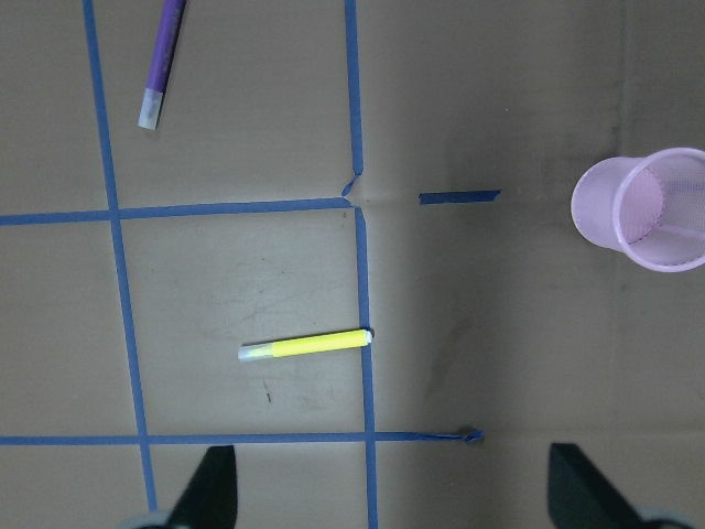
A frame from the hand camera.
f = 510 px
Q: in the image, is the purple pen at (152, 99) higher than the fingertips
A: Yep
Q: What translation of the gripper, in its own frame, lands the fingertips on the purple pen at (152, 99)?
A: Left by 20.0 centimeters, up by 17.8 centimeters, forward by 33.1 centimeters
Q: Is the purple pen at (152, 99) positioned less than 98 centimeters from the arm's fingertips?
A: Yep
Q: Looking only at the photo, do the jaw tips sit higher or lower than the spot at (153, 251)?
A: Lower
